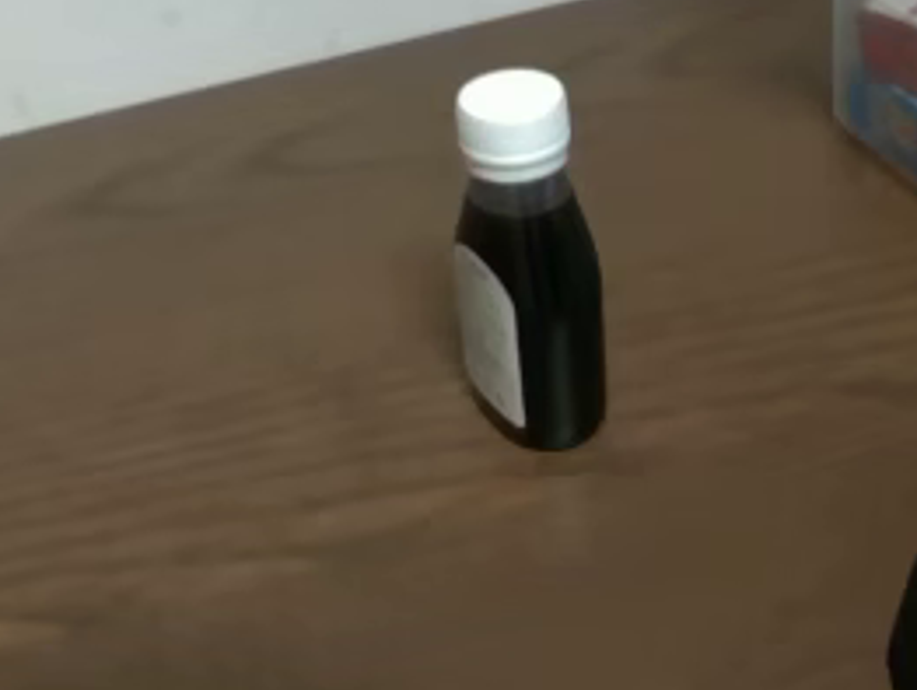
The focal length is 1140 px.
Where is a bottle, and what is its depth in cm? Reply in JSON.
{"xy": [523, 260], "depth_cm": 31.3}
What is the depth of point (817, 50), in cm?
53.9
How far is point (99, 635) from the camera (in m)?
0.314
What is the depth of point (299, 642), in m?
0.301
